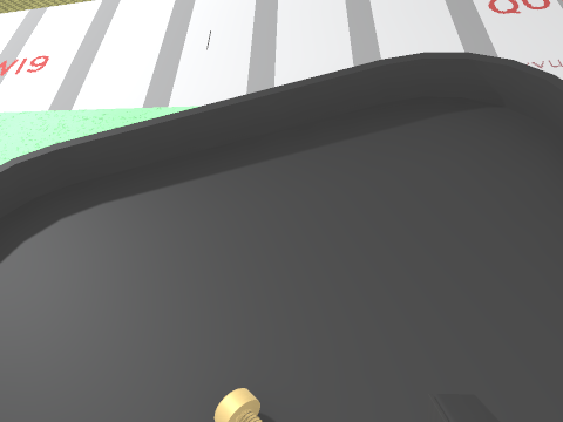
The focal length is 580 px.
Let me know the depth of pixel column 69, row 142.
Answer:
About 220 millimetres
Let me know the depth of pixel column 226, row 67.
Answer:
About 282 millimetres
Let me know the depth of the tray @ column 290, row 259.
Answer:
About 188 millimetres
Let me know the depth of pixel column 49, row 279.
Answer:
About 196 millimetres
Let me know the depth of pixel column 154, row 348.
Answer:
About 171 millimetres
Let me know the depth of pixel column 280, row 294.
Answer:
About 179 millimetres
